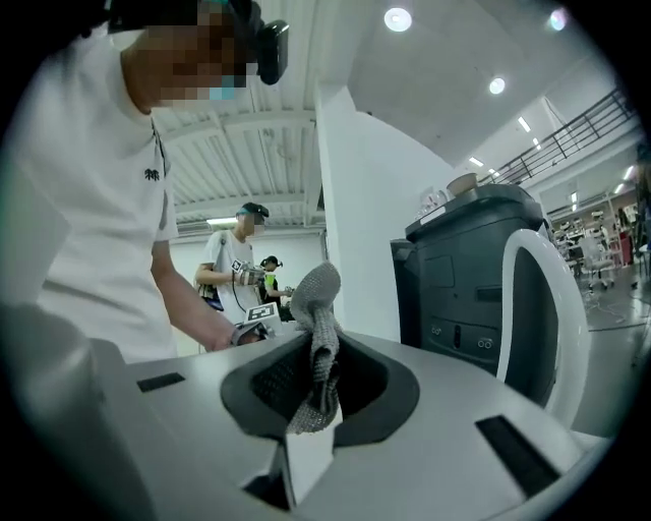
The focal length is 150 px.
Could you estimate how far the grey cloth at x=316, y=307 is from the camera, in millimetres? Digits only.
108
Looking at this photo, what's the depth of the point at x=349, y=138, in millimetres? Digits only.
734
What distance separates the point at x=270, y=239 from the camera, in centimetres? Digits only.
359.2
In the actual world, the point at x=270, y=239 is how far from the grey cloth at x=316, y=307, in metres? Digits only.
3.758
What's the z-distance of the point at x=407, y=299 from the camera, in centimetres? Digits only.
86.6
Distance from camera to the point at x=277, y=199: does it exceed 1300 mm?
yep
